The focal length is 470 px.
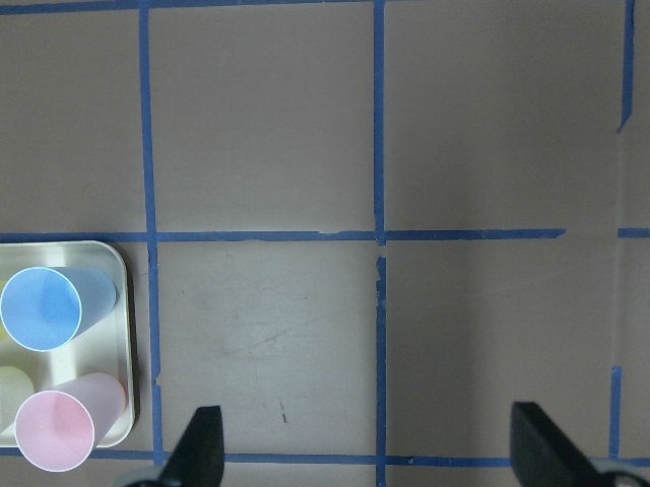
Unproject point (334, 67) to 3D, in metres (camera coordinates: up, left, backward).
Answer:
(0.178, -0.007, -0.470)

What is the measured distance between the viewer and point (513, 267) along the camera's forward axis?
0.476 meters

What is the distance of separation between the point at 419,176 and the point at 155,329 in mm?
318

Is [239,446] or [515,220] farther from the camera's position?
[239,446]

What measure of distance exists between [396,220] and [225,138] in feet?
0.633

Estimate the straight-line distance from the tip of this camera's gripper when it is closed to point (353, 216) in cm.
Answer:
33.2

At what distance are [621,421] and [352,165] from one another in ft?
1.246

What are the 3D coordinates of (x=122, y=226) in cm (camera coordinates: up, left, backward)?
(2.0, 21.5, -49.3)

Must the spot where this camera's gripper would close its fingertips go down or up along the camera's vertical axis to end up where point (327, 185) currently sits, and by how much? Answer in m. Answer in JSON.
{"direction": "up", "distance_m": 0.119}

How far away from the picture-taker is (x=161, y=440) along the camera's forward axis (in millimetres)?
507

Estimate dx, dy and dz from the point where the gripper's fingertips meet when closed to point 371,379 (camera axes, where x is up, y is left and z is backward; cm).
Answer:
(-8.3, -3.3, -33.0)

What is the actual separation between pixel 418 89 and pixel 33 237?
1.410ft

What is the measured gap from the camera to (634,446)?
1.582 ft

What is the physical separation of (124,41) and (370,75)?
25.2cm

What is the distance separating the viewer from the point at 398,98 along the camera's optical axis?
1.540ft

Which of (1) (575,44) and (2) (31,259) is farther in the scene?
(2) (31,259)

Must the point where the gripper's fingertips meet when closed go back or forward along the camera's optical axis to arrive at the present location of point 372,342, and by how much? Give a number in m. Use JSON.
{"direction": "forward", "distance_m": 0.328}

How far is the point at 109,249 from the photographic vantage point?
0.484 metres

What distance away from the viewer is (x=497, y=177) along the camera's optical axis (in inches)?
18.51

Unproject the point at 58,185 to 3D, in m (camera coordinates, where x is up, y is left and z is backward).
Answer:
(0.063, 0.282, -0.493)

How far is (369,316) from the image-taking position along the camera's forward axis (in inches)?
19.14

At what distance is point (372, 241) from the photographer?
0.481 metres

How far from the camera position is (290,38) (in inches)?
18.51

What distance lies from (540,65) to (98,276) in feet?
1.591
